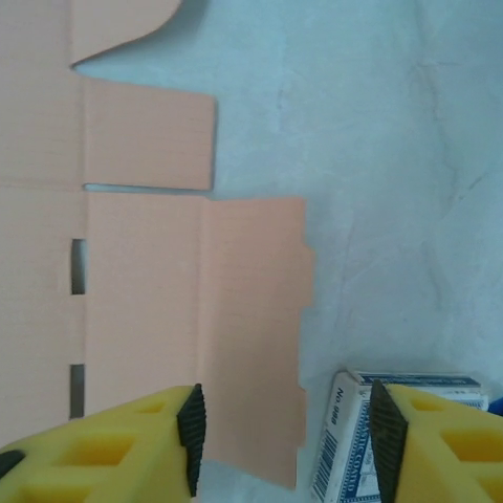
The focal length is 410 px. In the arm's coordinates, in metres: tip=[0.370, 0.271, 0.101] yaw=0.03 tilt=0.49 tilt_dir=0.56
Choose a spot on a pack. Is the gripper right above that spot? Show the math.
Pack: at (345, 445)
Where the gripper would land: (198, 298)
Gap right in the picture ~ 0.060 m
Gap up in the picture ~ -0.076 m
Picture right, in the arm's axes = (cos(yaw), sin(yaw)) = (cos(0.03), sin(0.03)) = (1.000, 0.030)
Picture up, in the arm's axes = (-sin(yaw), cos(yaw)) = (-0.030, 1.000)
Move = gap right * picture right + gap up * picture up = 0.060 * (1.000, 0.030) + (-0.076) * (-0.030, 1.000) = (0.062, -0.074) m
Target = tip + move = (0.370, 0.271) + (0.062, -0.074) = (0.432, 0.197) m
Distance to move = sqrt(0.062**2 + (-0.074)**2) = 0.097 m
Lined up (within 0.02 m)? 0.097 >= 0.02, so no
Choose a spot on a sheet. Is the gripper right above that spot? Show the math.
Sheet: at (139, 294)
Where the gripper would land: (198, 298)
Gap right in the picture ~ -0.023 m
Gap up in the picture ~ 0.004 m
Picture right, in the arm's axes = (cos(yaw), sin(yaw)) = (cos(0.03), sin(0.03)) = (1.000, 0.030)
Picture up, in the arm's axes = (-sin(yaw), cos(yaw)) = (-0.030, 1.000)
Move = gap right * picture right + gap up * picture up = -0.023 * (1.000, 0.030) + 0.004 * (-0.030, 1.000) = (-0.023, 0.003) m
Target = tip + move = (0.370, 0.271) + (-0.023, 0.003) = (0.347, 0.274) m
Distance to move = sqrt((-0.023)**2 + 0.003**2) = 0.023 m
Lined up (within 0.02 m)? 0.023 >= 0.02, so no
